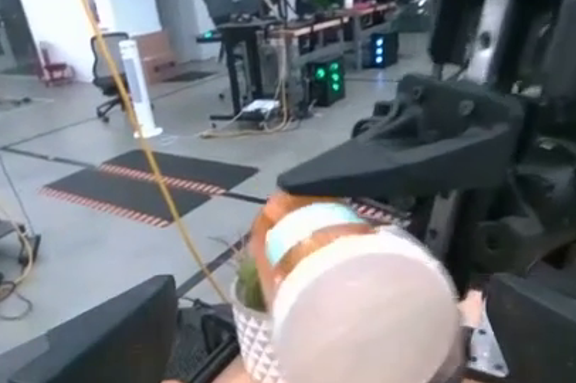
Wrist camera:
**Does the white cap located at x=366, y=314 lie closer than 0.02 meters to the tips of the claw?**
yes

